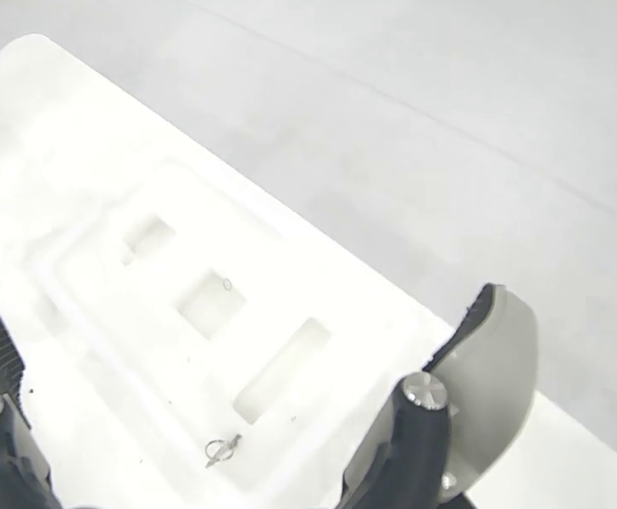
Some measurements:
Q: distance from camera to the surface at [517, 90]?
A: Its depth is about 122.8 centimeters.
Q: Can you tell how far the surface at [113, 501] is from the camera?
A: It's 30.7 centimeters away.
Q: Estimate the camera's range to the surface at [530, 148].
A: The camera is 115.5 centimeters from the surface at [530, 148].
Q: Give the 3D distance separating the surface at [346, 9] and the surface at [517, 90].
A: About 58.8 centimeters.
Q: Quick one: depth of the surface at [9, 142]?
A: I'd estimate 45.3 centimeters.
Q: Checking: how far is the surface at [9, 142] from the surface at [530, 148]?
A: Looks like 118.4 centimeters.
